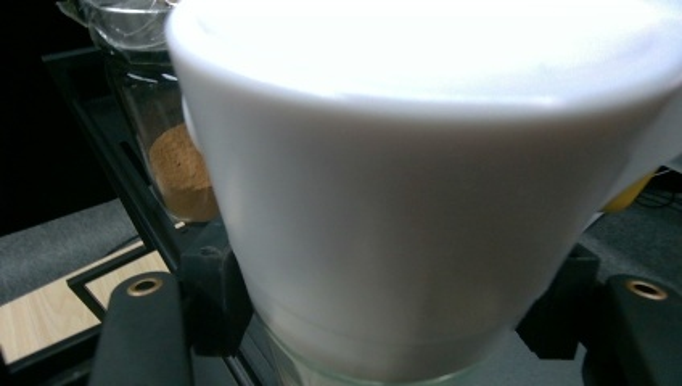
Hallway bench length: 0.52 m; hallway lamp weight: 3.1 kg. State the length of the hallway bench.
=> 0.52 m
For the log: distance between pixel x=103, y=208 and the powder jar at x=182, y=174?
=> 1.48 m
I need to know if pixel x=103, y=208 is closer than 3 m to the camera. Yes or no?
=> Yes
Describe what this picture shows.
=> A large white cup-like object sits close to the camera between two black gripper fingers, with a clear container of brown powder behind it on the left.
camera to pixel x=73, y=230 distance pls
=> 1.29 m
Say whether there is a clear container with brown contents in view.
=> Yes, there is one on the left.
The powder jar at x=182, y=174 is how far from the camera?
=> 0.17 m
